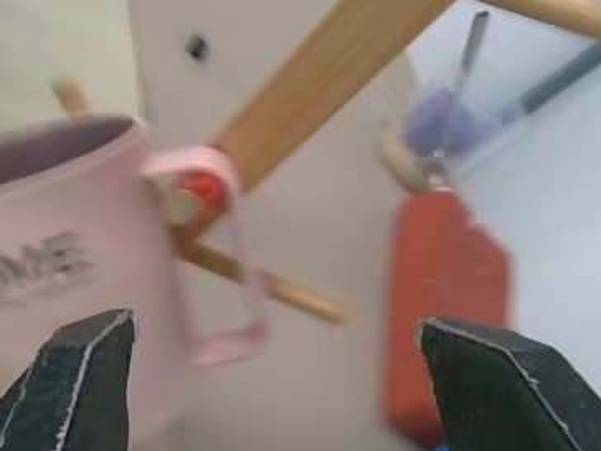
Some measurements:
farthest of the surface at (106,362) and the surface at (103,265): the surface at (103,265)
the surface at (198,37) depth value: 54.0 centimetres
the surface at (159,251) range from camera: 20.8 centimetres
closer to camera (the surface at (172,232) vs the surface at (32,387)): the surface at (32,387)
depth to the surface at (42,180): 17.1 centimetres
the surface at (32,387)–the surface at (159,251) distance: 14.0 centimetres
